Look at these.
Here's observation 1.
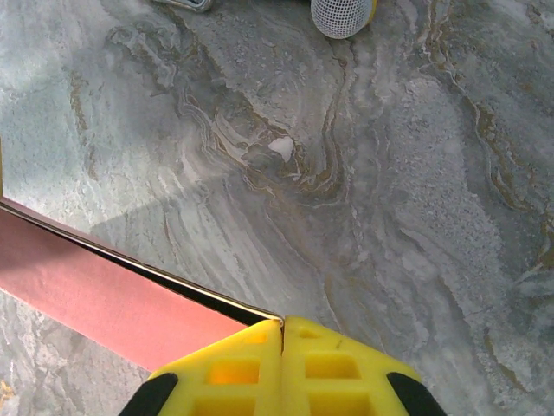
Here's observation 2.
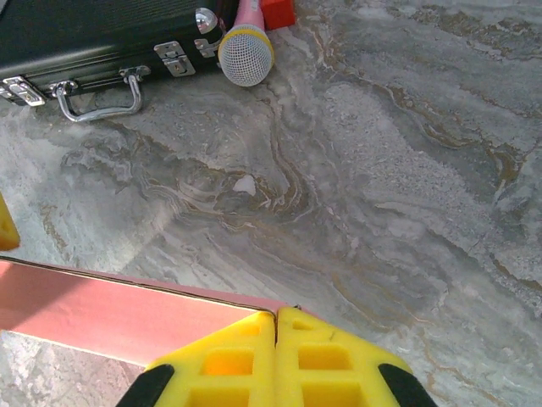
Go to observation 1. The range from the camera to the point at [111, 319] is 4.8 in.
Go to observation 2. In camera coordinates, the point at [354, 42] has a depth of 12.7 in.
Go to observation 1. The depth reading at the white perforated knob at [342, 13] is 10.0 in.
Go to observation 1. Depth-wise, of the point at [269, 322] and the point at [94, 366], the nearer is the point at [269, 322].
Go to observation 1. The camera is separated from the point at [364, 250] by 9.4 in.
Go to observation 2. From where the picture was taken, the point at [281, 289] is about 9.6 in away.
